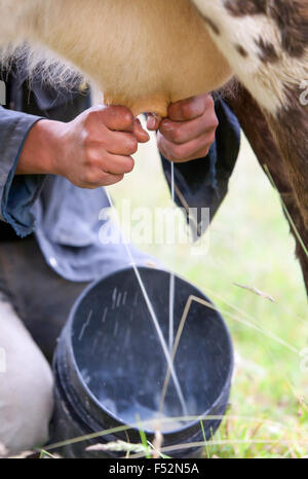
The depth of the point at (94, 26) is 108.9 cm.
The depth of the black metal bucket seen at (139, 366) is 166.3 cm.
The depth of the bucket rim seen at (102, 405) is 136.4 cm.
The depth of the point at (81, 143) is 122.5 cm.
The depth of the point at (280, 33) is 98.5 cm.
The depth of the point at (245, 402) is 167.1 cm.
